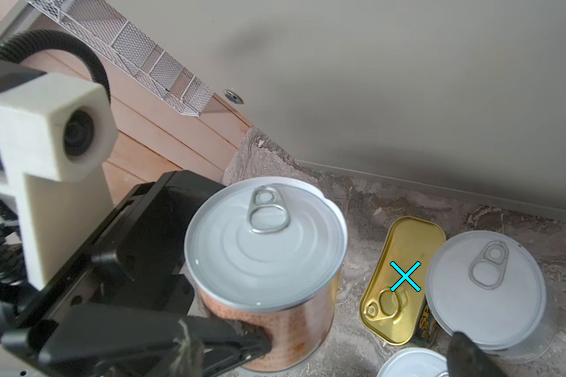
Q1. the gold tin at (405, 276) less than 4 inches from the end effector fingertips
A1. Nope.

